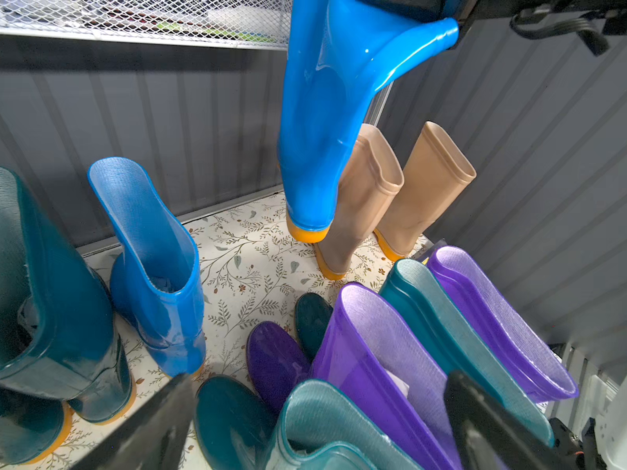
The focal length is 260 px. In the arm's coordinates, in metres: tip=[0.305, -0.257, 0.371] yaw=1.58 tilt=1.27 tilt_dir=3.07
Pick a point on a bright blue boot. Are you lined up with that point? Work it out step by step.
Bright blue boot: at (120, 185)
Going straight down, the gripper lands at: (283, 433)
Offset right in the image: about -0.182 m
Offset up in the image: about 0.192 m
Image right, in the arm's axes = (cos(yaw), sin(yaw)) = (cos(1.58), sin(1.58)) = (-0.009, 1.000)
Image up, in the arm's axes = (-sin(yaw), cos(yaw)) = (-1.000, -0.009)
Move = offset right * image right + offset up * image up = -0.182 * (-0.009, 1.000) + 0.192 * (-1.000, -0.009) = (-0.190, -0.184) m
Target = tip + move = (0.305, -0.257) + (-0.190, -0.184) = (0.115, -0.441) m
Length of the move = sqrt((-0.190)^2 + (-0.184)^2) = 0.264 m
Lined up (within 0.02 m)? 0.264 >= 0.02, so no
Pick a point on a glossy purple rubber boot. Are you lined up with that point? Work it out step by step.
Glossy purple rubber boot: at (514, 343)
Going straight down, the gripper lands at: (283, 433)
Offset right in the image: about 0.212 m
Offset up in the image: about 0.074 m
Image right, in the arm's axes = (cos(yaw), sin(yaw)) = (cos(1.58), sin(1.58)) = (-0.009, 1.000)
Image up, in the arm's axes = (-sin(yaw), cos(yaw)) = (-1.000, -0.009)
Move = offset right * image right + offset up * image up = 0.212 * (-0.009, 1.000) + 0.074 * (-1.000, -0.009) = (-0.076, 0.211) m
Target = tip + move = (0.305, -0.257) + (-0.076, 0.211) = (0.229, -0.046) m
Length of the move = sqrt((-0.076)^2 + 0.211^2) = 0.224 m
Lined up (within 0.02 m)? 0.224 >= 0.02, so no
